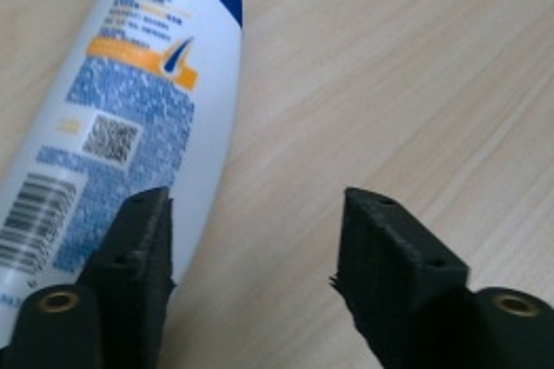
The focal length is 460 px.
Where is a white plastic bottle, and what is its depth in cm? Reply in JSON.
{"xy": [131, 127], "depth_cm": 13.4}
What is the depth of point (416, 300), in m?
0.072
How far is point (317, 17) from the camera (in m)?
0.203
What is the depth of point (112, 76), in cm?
13.8
